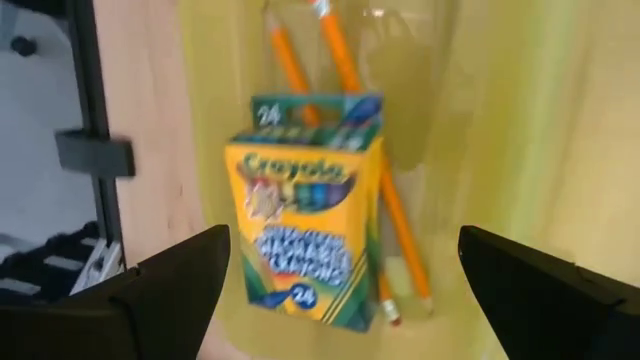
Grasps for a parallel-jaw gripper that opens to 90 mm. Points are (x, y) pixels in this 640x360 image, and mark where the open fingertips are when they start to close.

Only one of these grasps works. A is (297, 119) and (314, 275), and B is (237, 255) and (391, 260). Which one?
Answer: B

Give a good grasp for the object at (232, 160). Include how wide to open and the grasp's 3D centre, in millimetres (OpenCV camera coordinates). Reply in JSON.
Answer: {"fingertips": [[228, 209], [394, 213]], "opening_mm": 90, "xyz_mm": [-5, 15, 173]}

